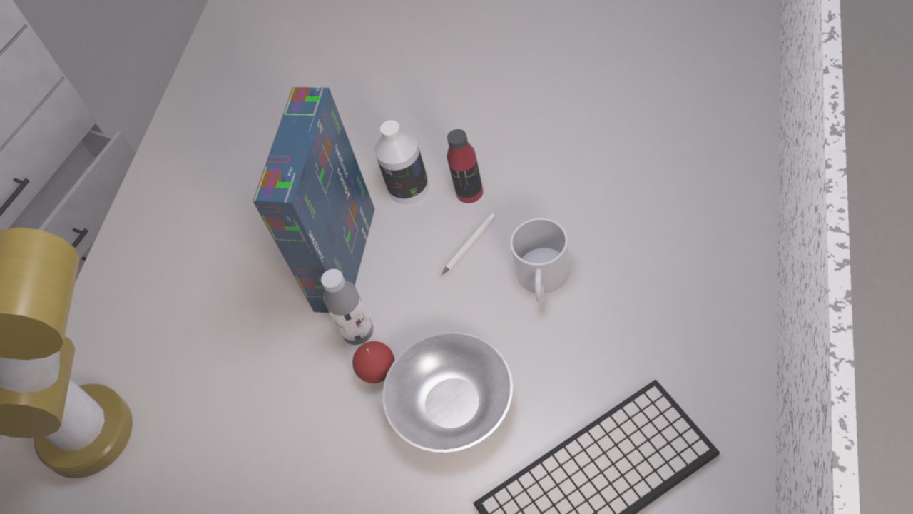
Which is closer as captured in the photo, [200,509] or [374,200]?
[200,509]

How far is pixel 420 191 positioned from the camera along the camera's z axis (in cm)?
152.7

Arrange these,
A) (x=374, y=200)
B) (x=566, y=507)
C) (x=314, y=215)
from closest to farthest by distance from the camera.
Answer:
(x=566, y=507) < (x=314, y=215) < (x=374, y=200)

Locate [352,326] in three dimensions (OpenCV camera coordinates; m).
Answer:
(-0.150, 0.101, 1.362)

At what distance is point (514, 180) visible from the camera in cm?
153.3

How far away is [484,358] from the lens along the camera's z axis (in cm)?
133.2

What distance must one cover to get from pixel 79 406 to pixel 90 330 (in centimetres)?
22.7

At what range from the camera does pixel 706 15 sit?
65.82 inches

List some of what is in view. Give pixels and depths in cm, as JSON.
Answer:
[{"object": "keyboard", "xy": [610, 462], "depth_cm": 122.8}, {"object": "bottle", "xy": [346, 308], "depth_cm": 132.1}]

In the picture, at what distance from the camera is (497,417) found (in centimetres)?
127.6

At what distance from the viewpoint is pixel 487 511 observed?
122.0 cm

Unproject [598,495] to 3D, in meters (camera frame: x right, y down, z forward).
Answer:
(0.182, 0.306, 1.207)

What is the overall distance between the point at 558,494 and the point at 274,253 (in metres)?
0.61

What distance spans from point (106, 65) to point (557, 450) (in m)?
2.13

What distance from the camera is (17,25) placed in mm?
1942

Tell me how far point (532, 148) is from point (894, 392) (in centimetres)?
93.6

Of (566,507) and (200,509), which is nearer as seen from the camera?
(566,507)

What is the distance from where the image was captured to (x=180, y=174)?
1655 millimetres
